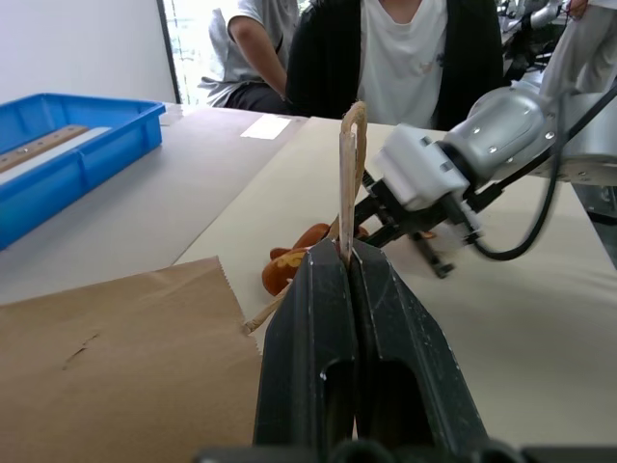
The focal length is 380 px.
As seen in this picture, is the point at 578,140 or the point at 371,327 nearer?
the point at 371,327

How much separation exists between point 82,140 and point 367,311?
57.7 cm

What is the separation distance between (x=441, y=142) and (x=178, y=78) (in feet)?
3.98

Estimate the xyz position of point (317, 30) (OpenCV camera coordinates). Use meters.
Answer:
(0.024, -0.463, 0.864)

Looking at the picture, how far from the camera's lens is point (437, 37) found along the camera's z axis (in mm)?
847

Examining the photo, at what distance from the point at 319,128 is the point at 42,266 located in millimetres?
467

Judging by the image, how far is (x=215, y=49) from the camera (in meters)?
1.32

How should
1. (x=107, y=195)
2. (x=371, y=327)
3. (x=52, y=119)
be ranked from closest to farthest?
(x=371, y=327) < (x=107, y=195) < (x=52, y=119)

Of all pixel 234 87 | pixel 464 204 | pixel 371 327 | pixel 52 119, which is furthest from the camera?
pixel 234 87

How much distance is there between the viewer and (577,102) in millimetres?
262

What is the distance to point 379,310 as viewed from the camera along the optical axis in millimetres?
65

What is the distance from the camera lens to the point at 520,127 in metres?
0.26

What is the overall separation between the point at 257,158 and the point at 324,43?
1.524ft

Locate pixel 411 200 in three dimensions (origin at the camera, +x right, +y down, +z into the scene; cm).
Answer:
(6.7, -2.1, 24.5)

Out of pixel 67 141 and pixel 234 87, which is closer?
pixel 67 141

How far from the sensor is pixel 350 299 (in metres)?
0.07

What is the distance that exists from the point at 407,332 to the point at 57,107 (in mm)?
739

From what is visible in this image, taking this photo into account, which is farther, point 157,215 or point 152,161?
point 152,161

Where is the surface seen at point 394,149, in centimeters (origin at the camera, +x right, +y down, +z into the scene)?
(5.7, -5.4, 24.8)

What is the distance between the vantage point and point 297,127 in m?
0.67

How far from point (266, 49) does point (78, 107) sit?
2.385 feet

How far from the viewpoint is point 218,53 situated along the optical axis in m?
1.33

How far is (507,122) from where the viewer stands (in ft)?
0.87
